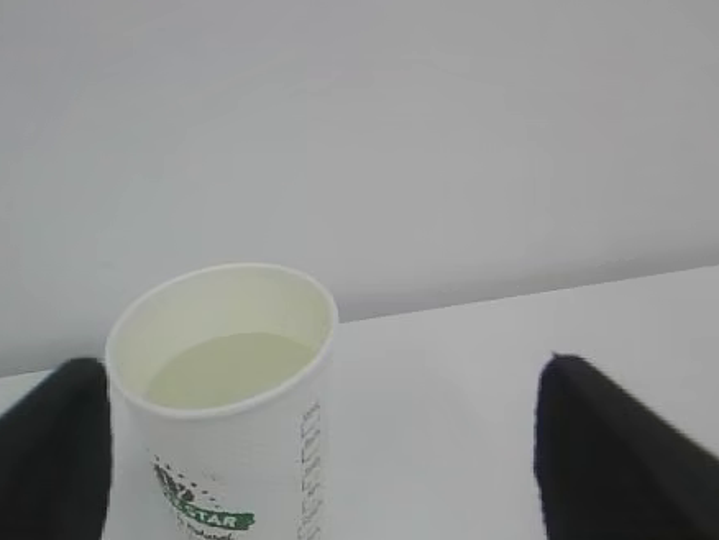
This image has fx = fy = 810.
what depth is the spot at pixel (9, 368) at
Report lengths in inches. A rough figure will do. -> Around 19 inches.
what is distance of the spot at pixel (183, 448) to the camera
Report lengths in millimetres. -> Approximately 271 millimetres.
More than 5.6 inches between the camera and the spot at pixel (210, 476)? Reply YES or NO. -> YES
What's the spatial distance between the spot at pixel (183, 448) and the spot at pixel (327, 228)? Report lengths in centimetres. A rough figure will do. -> About 22 centimetres.
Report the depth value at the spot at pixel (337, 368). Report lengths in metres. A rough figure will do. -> Maybe 0.45 metres.
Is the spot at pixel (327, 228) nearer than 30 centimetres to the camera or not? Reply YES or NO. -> NO
